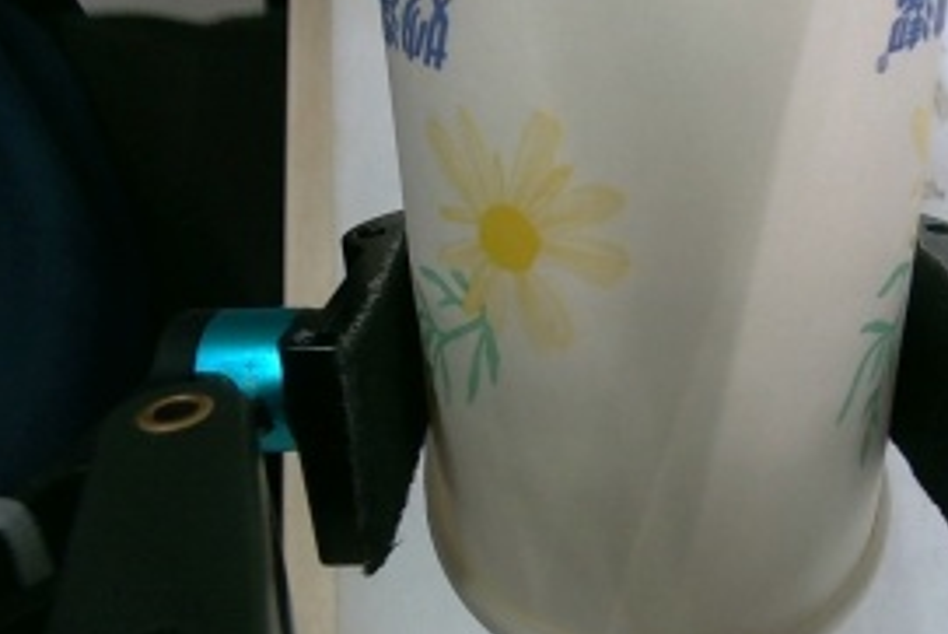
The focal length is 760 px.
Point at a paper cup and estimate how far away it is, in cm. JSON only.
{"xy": [662, 43], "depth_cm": 6.5}
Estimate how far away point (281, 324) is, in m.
0.087
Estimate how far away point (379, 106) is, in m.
0.215
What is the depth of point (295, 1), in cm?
22.8
